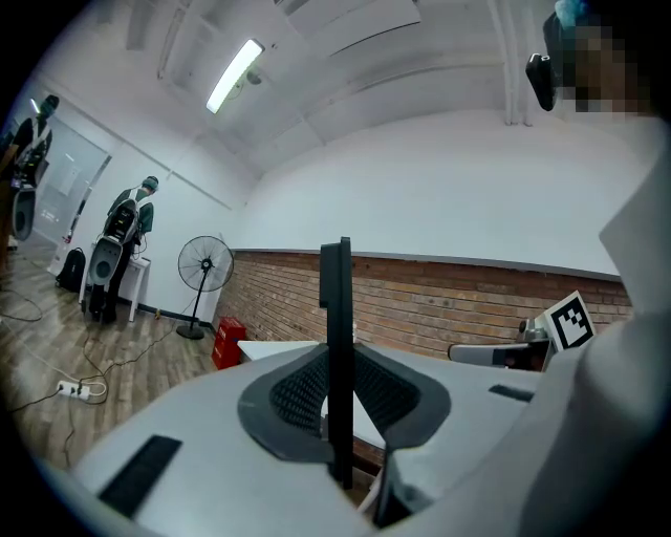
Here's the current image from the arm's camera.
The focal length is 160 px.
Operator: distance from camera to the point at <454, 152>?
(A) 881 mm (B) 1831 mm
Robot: (A) 881 mm
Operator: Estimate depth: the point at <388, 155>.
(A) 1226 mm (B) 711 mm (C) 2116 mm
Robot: (A) 1226 mm
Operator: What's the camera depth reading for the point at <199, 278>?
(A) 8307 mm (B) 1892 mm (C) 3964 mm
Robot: (B) 1892 mm
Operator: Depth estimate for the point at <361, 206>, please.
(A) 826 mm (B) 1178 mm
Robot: (B) 1178 mm
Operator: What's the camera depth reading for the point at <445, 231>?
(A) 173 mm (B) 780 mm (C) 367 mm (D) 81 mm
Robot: (B) 780 mm
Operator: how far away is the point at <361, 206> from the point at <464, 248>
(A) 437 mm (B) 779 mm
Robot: (B) 779 mm
